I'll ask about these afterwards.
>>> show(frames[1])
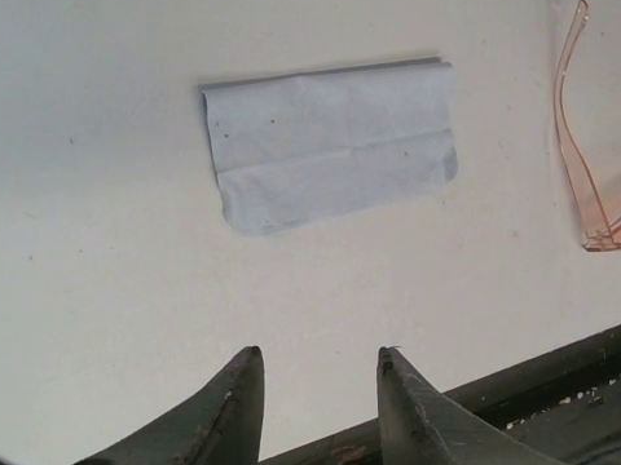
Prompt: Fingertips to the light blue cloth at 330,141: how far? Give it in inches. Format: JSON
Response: {"value_in": 6.4}

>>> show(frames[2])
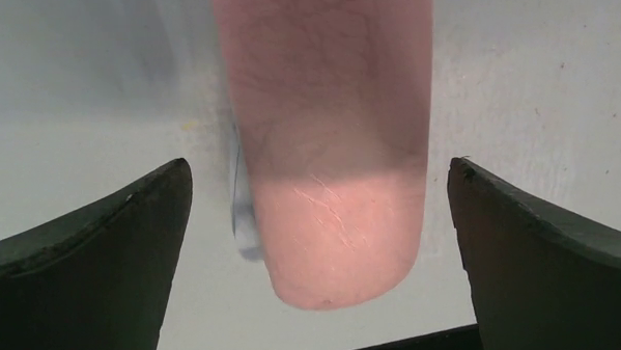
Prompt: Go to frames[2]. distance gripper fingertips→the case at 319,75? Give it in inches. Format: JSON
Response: {"value_in": 1.5}

